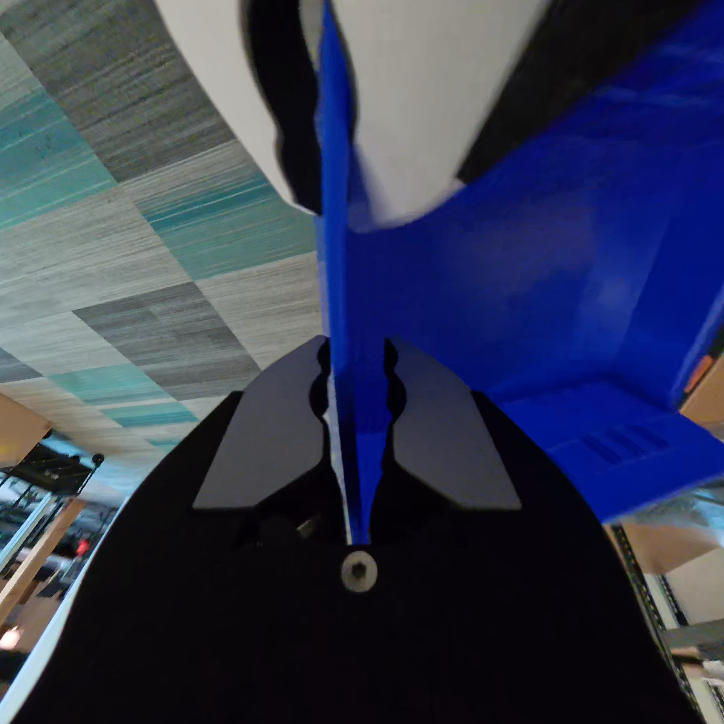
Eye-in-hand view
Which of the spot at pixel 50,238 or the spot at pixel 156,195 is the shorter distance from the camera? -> spot at pixel 156,195
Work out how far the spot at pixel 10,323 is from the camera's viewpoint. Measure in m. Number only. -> 1.96
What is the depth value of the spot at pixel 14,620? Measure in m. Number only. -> 4.83
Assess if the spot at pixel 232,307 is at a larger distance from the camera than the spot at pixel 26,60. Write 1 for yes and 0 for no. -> 1
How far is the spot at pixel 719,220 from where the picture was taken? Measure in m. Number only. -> 0.20
